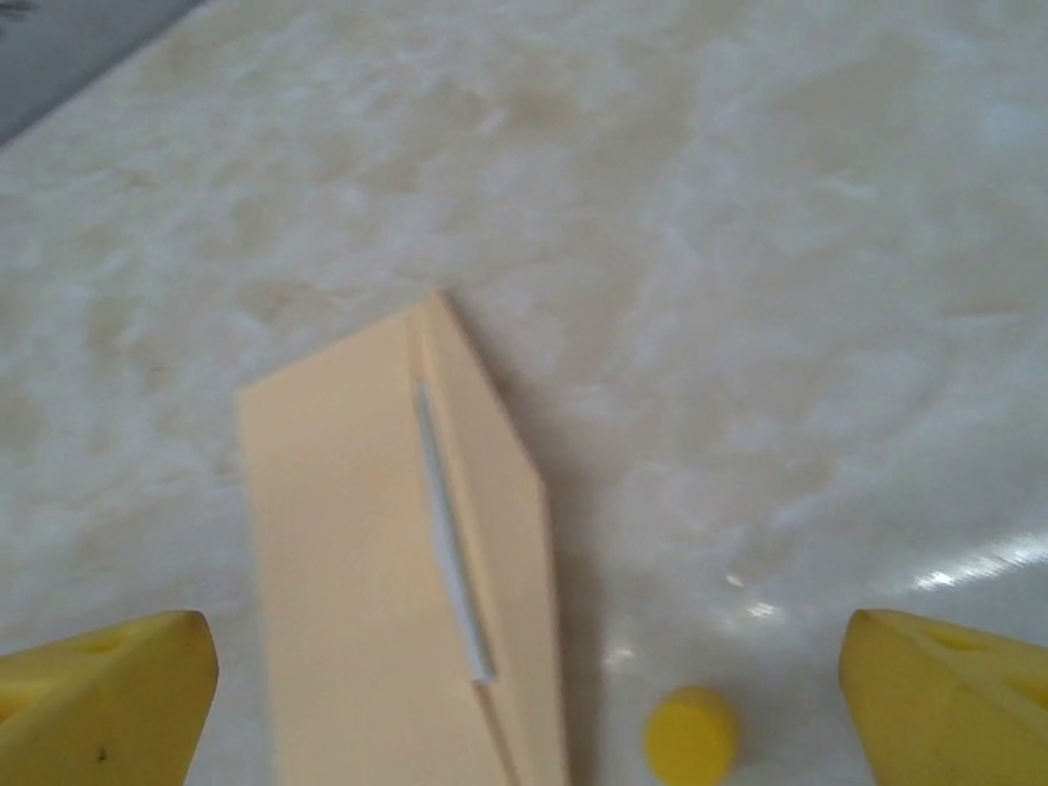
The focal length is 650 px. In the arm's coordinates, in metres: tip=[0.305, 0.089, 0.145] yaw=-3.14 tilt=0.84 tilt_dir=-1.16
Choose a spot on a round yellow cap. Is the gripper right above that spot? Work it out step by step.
Round yellow cap: at (693, 732)
Spot straight below the gripper: (694, 619)
Gap right in the image ≈ 0.002 m
Gap up in the image ≈ -0.030 m
Image right, in the arm's axes = (cos(yaw), sin(yaw)) = (cos(-3.14), sin(-3.14)) = (-1.000, -0.002)
Image up, in the arm's axes = (-sin(yaw), cos(yaw)) = (0.002, -1.000)
Move = gap right × image right + gap up × image up = 0.002 × (-1.000, -0.002) + (-0.030) × (0.002, -1.000) = (-0.002, 0.030) m
New position = tip + move = (0.305, 0.089) + (-0.002, 0.030) = (0.303, 0.119) m
Length of the move = √((-0.002)² + 0.030²) = 0.030 m
Lined up (within 0.02 m)? 0.030 ≥ 0.02, so no
